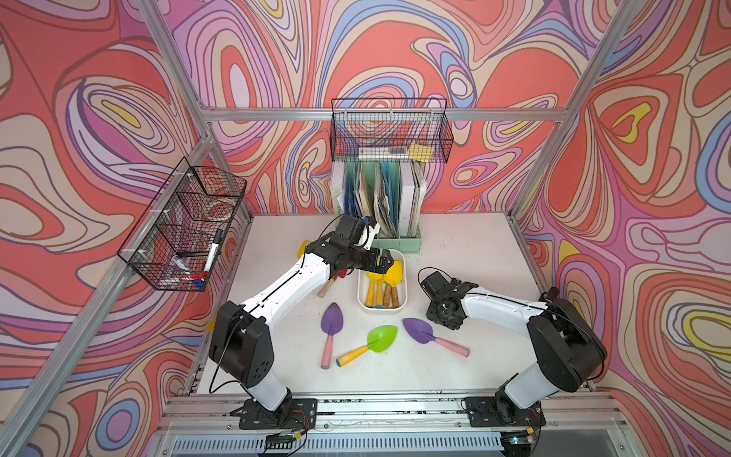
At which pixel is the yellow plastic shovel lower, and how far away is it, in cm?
(370, 295), 96.0 cm
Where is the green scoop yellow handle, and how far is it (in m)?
(379, 339), 0.880 m
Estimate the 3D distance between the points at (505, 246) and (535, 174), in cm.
29.7
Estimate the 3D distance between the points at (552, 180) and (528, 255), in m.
0.304
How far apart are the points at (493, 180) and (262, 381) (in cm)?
107.8
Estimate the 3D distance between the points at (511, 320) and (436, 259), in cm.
55.1
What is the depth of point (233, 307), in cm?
46.5
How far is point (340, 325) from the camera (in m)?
0.905
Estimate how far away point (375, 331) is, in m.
0.899
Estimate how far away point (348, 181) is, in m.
1.019
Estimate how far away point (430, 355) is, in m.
0.860
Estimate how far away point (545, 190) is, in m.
1.057
